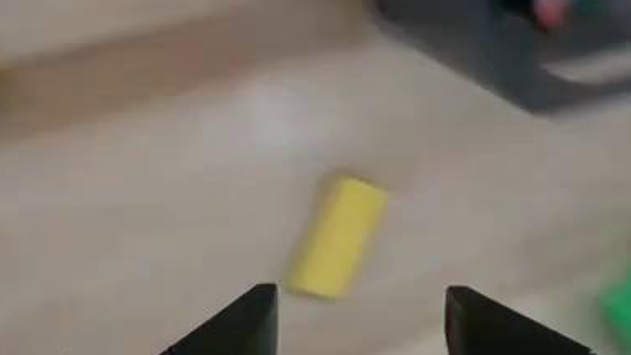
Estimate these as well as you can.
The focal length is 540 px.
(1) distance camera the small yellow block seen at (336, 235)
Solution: 226 millimetres
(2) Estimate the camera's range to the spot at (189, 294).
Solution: 219 millimetres
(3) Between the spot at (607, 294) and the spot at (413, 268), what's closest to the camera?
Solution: The spot at (413, 268)
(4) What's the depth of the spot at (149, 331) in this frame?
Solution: 219 millimetres
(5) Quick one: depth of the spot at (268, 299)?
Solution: 97 millimetres
